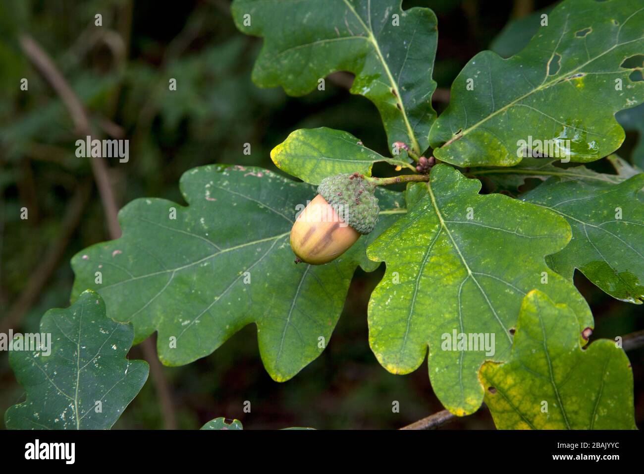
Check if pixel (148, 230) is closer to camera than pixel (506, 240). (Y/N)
N
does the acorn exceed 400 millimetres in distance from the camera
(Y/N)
N
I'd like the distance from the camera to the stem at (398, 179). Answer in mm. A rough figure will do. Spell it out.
two hundred twenty millimetres
